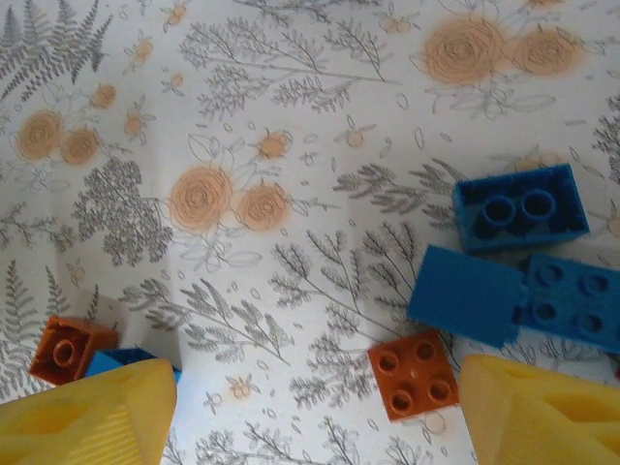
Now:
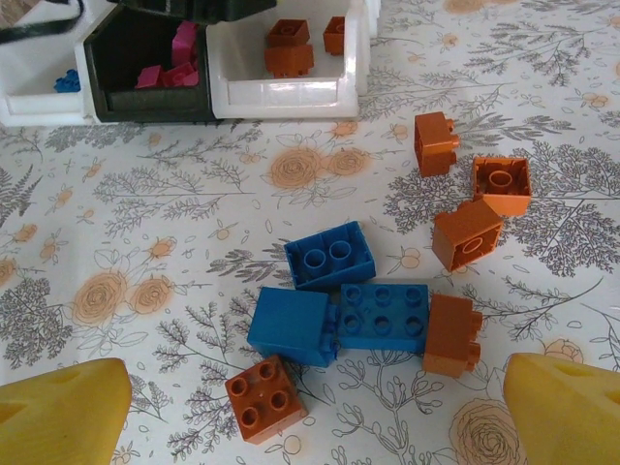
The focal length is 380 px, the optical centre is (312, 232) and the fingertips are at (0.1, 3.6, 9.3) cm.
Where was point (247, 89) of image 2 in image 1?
out of view
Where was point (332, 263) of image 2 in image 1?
[525, 222]
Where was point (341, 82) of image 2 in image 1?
out of view
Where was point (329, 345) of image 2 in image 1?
[511, 336]
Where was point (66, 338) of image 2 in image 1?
[166, 242]
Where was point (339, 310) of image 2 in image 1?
[531, 293]
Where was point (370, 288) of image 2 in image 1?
[579, 270]
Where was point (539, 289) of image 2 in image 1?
out of view
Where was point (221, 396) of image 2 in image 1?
[351, 349]
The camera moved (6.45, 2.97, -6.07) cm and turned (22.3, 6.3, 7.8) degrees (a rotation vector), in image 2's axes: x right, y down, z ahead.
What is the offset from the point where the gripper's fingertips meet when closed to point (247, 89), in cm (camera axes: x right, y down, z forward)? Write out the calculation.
Same point in image 1: out of view, so can't triangulate
Estimated depth: about 30.2 cm
Right of the camera = (x - centre x) * depth / focal length = (247 - 312) * 30.2 / 380 = -5.2 cm
Down from the camera = (y - centre y) * depth / focal length = (89 - 232) * 30.2 / 380 = -11.4 cm
Offset = (right, down, depth) - fingertips = (-5.2, -11.4, 30.2) - (0.1, 3.6, 9.3) = (-5.3, -15.0, 20.9) cm
Is that point where the fingertips would close? no
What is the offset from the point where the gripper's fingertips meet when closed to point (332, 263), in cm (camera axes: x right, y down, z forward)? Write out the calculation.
Same point in image 1: (525, 222)
Lens distortion: small
Corrected for the turn = (525, 222) rotated by (-22.3, -6.3, -7.8) degrees = (489, 345)
Parallax in x = 489 - 332 = 157 px
Pixels from centre = 489 - 312 = 177 px
Depth = (focal length * move right - pixels from centre * move ahead) / parallax = (380 * 6.45 - 177 * (-6.07)) / 157 = (2451 - (-1074.39)) / 157 = 3525.39 / 157 = 22.5 cm
Right of the camera = (x - centre x) * depth / focal length = (332 - 312) * 22.5 / 380 = 1.2 cm
Down from the camera = (y - centre y) * depth / focal length = (263 - 232) * 22.5 / 380 = 1.8 cm
Offset = (right, down, depth) - fingertips = (1.2, 1.8, 22.5) - (0.1, 3.6, 9.3) = (1.1, -1.8, 13.2) cm
Is that point where the fingertips would close? no
